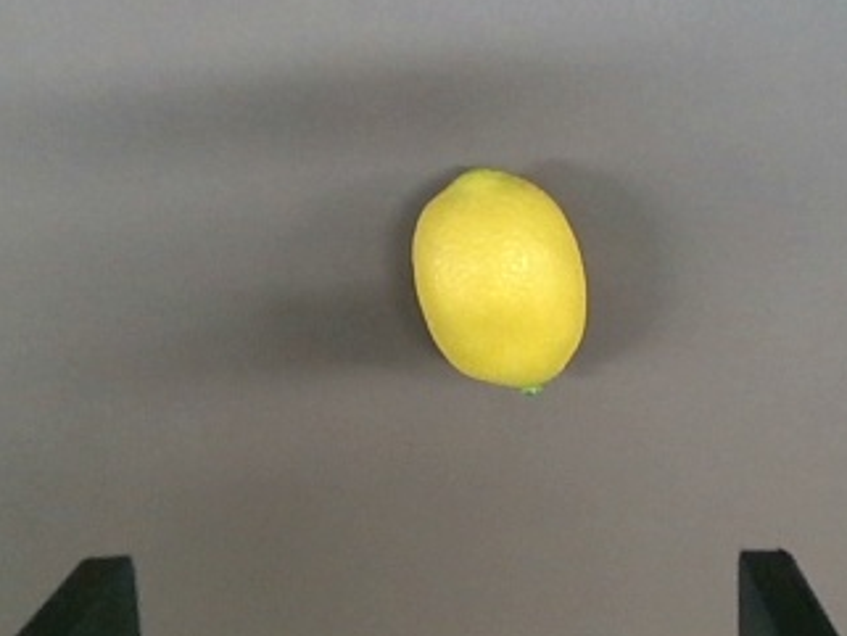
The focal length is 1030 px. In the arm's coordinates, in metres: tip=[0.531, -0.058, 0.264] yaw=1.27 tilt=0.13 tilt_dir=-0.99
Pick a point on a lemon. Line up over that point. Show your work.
Lemon: at (497, 262)
Spot straight below the gripper: (521, 229)
Offset right in the picture ≈ -0.008 m
Offset up in the picture ≈ -0.011 m
Picture right, in the arm's axes = (cos(yaw), sin(yaw)) = (cos(1.27), sin(1.27)) = (0.296, 0.955)
Picture up, in the arm's axes = (-sin(yaw), cos(yaw)) = (-0.955, 0.296)
Move = offset right × picture right + offset up × picture up = -0.008 × (0.296, 0.955) + (-0.011) × (-0.955, 0.296) = (0.008, -0.011) m
Goal = tip + move = (0.531, -0.058) + (0.008, -0.011) = (0.539, -0.069) m
Length of the move = √(0.008² + (-0.011)²) = 0.014 m
Lined up before moving (within 0.02 m)? 0.014 < 0.02, so yes
